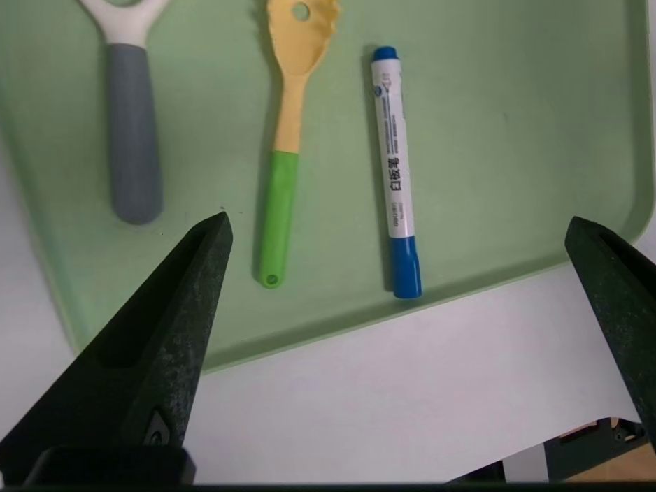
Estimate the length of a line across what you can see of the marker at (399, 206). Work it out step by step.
Real size: about 14.4 cm
Edge pixels: (384, 46), (408, 298)
Size in the image = sqrt((408 - 384)^2 + (298 - 46)^2) = 253 px
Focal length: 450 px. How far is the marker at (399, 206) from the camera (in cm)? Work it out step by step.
Distance = focal length * real size / size in the image = 450 * 14.4 / 253 = 25.6 cm
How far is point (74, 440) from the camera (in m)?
0.062
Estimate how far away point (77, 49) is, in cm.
21.8
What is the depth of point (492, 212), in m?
0.297
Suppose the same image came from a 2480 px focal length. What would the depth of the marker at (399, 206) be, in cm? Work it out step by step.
Distance = focal length * real size / size in the image = 2480 * 14.4 / 253 = 141.2 cm
